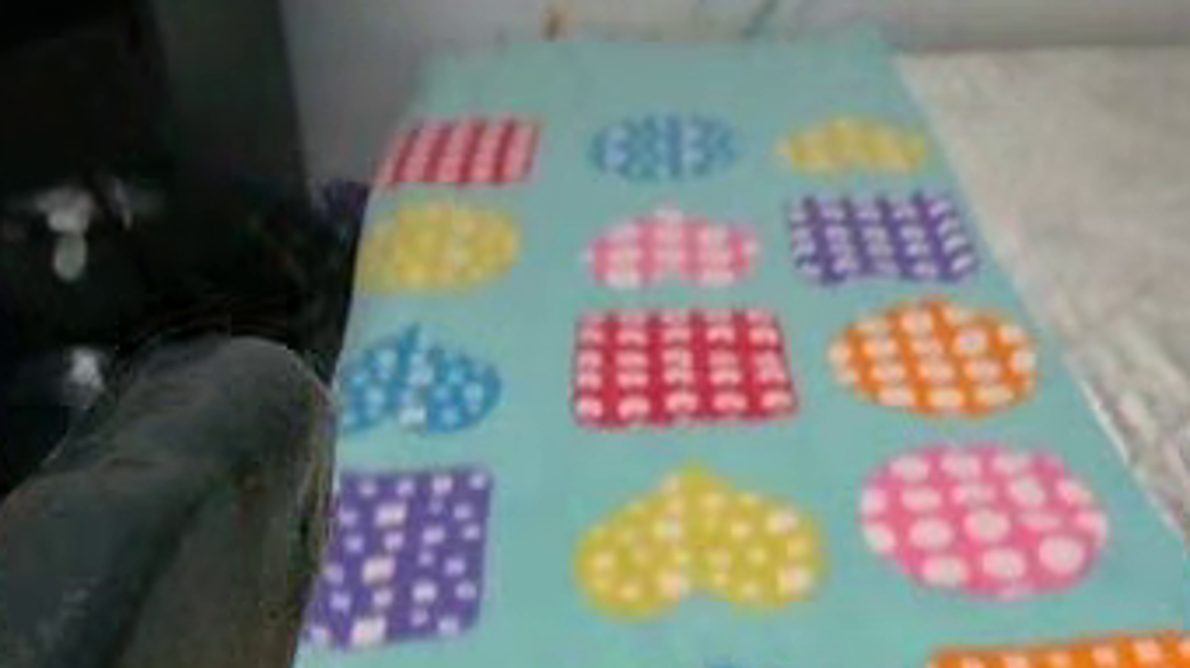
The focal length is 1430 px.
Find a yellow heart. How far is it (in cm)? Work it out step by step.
Position in the image: (705, 533)
Opposite edges: (577, 549), (818, 531)
Size in pixels = sqrt((818 - 577)**2 + (549 - 531)**2) = 242 px
True size ~ 12.2 cm
Distance from the camera = focal length * true size / size in pixels = 1430 * 12.2 / 242 = 72.1 cm
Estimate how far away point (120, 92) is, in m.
1.014
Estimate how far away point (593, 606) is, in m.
0.675
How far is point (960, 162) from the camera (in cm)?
114.4
